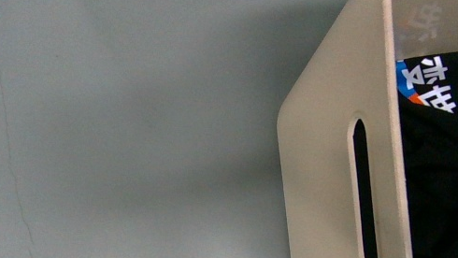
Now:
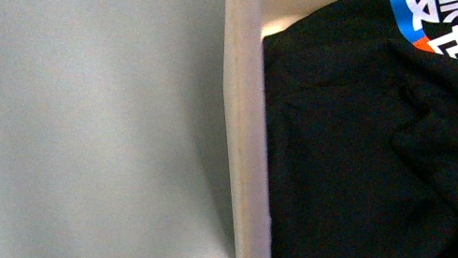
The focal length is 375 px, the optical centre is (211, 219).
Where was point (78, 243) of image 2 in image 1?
[132, 228]
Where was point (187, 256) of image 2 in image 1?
[232, 236]
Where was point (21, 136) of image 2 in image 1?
[78, 133]
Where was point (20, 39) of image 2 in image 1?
[75, 48]
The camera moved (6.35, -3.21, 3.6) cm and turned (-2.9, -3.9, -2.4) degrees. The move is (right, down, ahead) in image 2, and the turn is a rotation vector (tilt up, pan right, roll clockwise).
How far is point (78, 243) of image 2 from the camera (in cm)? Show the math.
Same point in image 1: (132, 228)
Lens distortion: small
With the camera's turn undone = (132, 228) rotated by (2.9, 3.9, 2.4) degrees = (158, 206)
Shift in x = 158 − 78 = 80 px
Pixels from centre = 158 − 211 = -53 px
Depth = (focal length × move right − pixels from centre × move ahead) ÷ shift = (375 × 6.35 − (-53) × 3.6) ÷ 80 = (2381.25 − (-190.8)) ÷ 80 = 2572.05 ÷ 80 = 32.2 cm
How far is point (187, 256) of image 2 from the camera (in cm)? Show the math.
Same point in image 1: (232, 236)
Lens distortion: small
With the camera's turn undone = (232, 236) rotated by (2.9, 3.9, 2.4) degrees = (257, 218)
Shift in x = 257 − 187 = 70 px
Pixels from centre = 257 − 211 = 46 px
Depth = (focal length × move right − pixels from centre × move ahead) ÷ shift = (375 × 6.35 − 46 × 3.6) ÷ 70 = (2381.25 − 165.6) ÷ 70 = 2215.65 ÷ 70 = 31.7 cm
